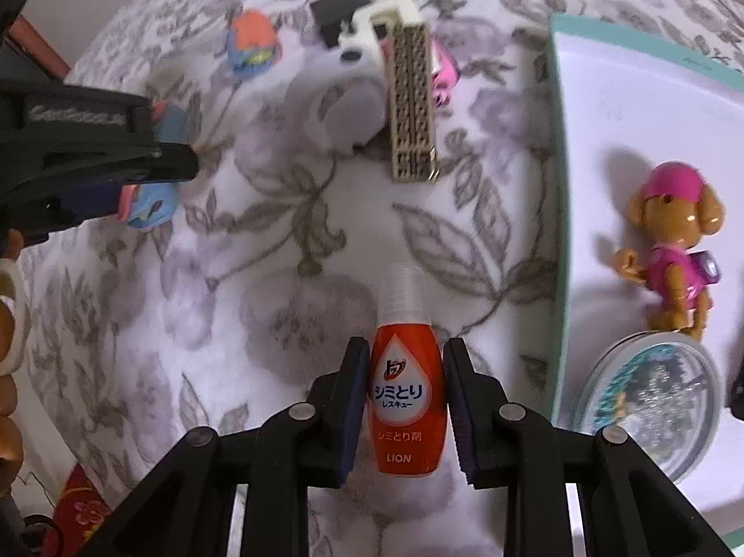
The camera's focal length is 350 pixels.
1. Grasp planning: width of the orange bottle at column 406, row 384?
The orange bottle at column 406, row 384: about 2.3 centimetres.
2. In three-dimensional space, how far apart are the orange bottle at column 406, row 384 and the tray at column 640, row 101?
~20.5 centimetres
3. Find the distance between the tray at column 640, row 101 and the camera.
About 15.8 centimetres.
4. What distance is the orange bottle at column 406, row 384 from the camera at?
Roughly 10.0 centimetres.
